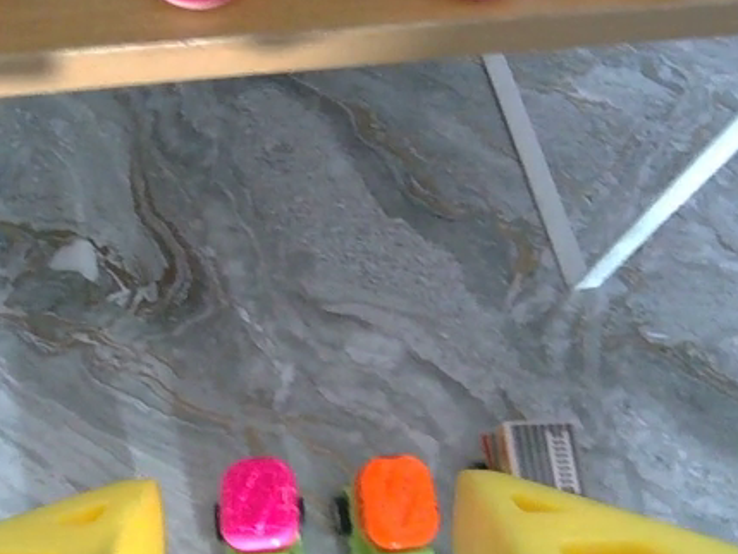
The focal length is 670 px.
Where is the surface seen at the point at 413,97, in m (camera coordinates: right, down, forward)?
(0.023, -0.093, 0.348)

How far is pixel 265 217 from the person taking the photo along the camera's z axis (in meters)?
0.304

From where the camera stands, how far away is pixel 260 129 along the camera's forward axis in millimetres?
325

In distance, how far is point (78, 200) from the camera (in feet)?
0.961

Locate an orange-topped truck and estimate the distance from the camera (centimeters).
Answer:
[394,537], 21.9 centimeters

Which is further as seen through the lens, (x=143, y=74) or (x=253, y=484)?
(x=253, y=484)

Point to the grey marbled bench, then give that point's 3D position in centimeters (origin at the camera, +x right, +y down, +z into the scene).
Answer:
[265, 270], at (-4.5, -0.3, 29.1)

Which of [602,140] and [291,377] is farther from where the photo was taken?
[602,140]

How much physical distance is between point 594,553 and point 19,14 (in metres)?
0.139

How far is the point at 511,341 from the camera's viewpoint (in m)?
0.294

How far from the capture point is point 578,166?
34.3 centimetres

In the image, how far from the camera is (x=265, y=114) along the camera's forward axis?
330mm

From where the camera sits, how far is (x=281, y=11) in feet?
0.459

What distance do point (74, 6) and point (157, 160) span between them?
18.0 centimetres

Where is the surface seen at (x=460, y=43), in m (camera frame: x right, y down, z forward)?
(0.020, -0.052, 0.152)

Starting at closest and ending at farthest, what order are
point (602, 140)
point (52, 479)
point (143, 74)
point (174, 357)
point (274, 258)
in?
point (143, 74), point (52, 479), point (174, 357), point (274, 258), point (602, 140)

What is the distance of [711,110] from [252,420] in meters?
0.292

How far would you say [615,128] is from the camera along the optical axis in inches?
14.07

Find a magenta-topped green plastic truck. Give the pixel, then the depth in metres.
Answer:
[260, 542], 0.211 metres

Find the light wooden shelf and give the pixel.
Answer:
(317, 9)

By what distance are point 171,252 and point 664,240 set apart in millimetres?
229
